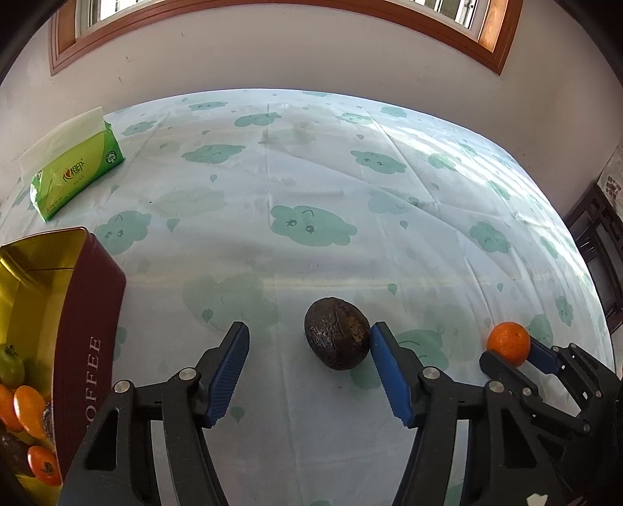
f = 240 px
Find the real distance, not the image one, between point (x=150, y=312) and point (x=241, y=196). Use cm.
11.8
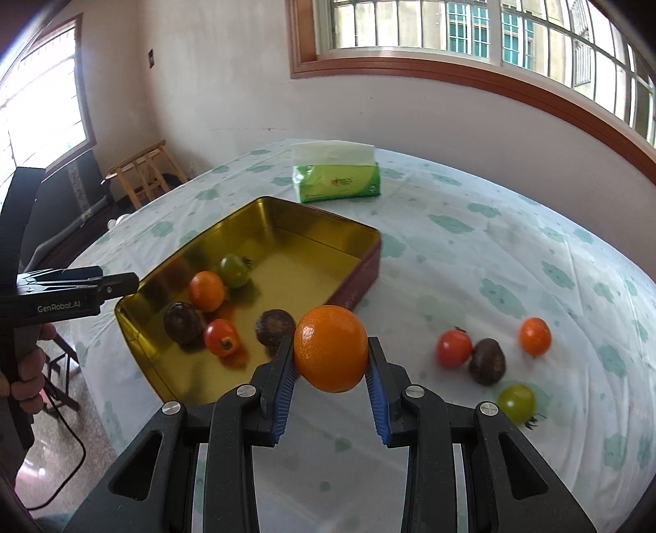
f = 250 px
Find the real distance, not the image one, between point (x=293, y=68) and point (x=241, y=245). Use cm.
92.5
